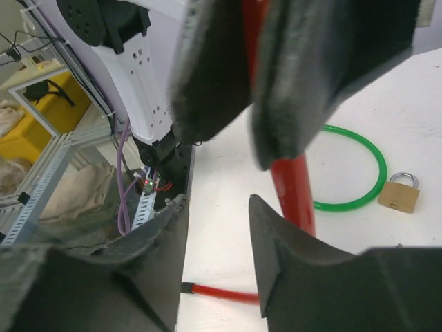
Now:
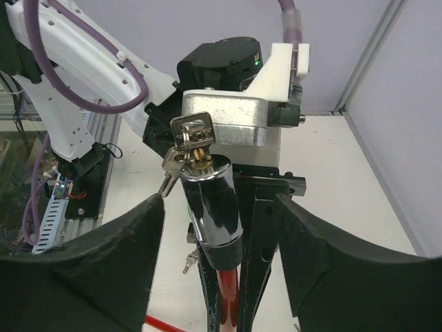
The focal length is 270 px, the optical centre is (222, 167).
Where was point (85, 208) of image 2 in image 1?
[172, 197]
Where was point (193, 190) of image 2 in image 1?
moved
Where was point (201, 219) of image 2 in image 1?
moved
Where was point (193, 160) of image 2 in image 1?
moved
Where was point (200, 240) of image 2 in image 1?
moved
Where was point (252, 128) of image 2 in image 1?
out of view
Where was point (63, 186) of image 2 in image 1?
[151, 183]
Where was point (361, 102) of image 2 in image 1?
out of view
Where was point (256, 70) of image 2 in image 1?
out of view
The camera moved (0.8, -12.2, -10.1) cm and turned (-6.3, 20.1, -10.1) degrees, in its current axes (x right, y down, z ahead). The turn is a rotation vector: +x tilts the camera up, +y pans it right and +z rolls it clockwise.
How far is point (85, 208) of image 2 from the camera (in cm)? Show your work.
Match in image 1: (172, 197)
Lens distortion: small
With the camera's turn undone = (172, 197) rotated by (6.3, -20.1, 10.1) degrees = (61, 149)
Parallax in y = 149 - 208 = -59 px
Pixels from centre = 149 - 167 = -18 px
Depth = (focal length * move down - pixels from centre * move ahead) / parallax = (270 * (-12.2) - (-18) * (-10.1)) / (-59) = (-3294 - 181.8) / (-59) = -3475.8 / (-59) = 58.9 cm
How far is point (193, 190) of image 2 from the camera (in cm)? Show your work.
Match in image 1: it moved, so can't triangulate
Depth by eye ≈ 12.1 cm
